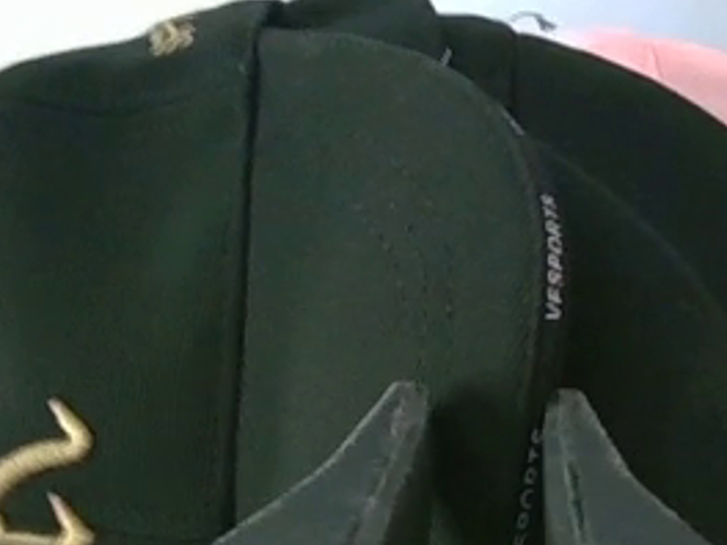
farther target (the point at 681,529, the point at 631,6) = point at 631,6
which farther the point at 227,152 vs the point at 645,392 = point at 227,152
depth of the point at 466,474 (centimeters) = 14
which farther the point at 673,532 vs the point at 711,364 = point at 711,364
